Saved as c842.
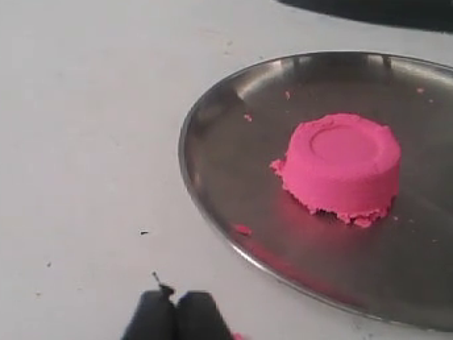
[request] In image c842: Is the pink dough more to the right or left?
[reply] Right.
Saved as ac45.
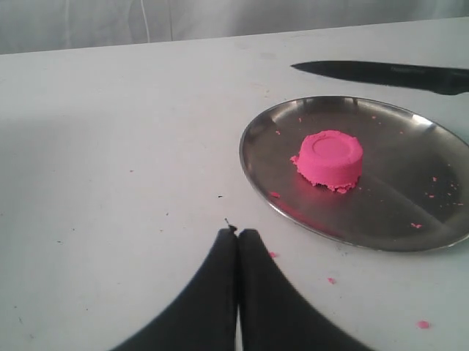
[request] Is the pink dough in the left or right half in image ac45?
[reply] Right.
